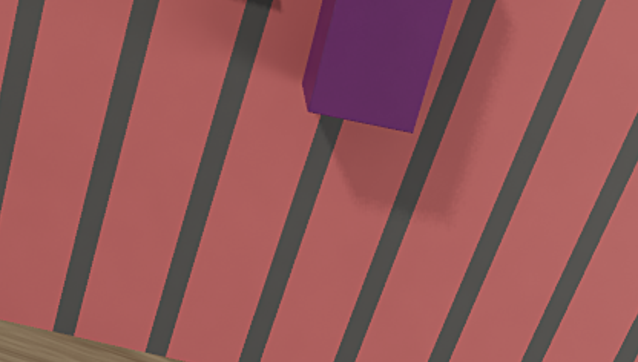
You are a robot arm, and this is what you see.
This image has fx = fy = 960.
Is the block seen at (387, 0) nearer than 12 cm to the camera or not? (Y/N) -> N.
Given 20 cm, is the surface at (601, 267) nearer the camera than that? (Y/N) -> N.
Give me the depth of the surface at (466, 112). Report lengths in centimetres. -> 34.7
